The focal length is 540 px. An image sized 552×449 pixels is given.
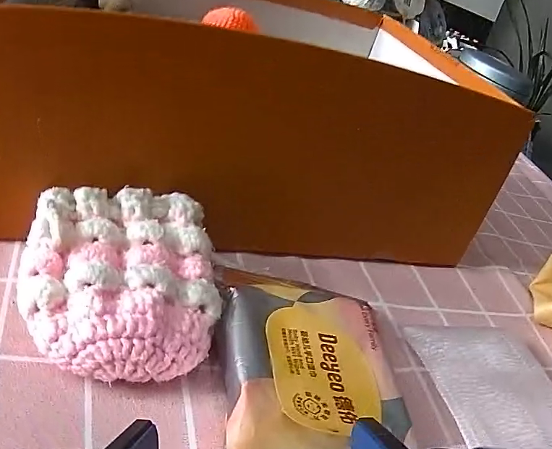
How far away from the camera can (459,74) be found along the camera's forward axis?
1.179 ft

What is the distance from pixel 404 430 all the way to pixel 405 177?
0.472 ft

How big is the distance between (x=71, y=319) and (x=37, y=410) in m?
0.037

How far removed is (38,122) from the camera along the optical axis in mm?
218

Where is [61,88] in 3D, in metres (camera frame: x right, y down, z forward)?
(-0.090, -0.060, 0.213)

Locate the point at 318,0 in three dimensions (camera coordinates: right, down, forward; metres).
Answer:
(0.037, -0.192, 0.432)

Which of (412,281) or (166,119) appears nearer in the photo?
(166,119)

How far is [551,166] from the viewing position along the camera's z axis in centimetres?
217.8

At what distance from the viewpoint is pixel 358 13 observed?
447 mm

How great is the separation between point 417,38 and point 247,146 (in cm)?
23.0

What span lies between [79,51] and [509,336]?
279 millimetres

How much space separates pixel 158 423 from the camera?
0.189 m

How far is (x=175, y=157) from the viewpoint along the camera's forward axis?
24.8 cm

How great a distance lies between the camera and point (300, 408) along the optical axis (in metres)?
0.184

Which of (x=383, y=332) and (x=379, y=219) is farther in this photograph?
(x=379, y=219)

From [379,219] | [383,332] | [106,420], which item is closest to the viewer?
[106,420]

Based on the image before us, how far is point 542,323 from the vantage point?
32.3 centimetres
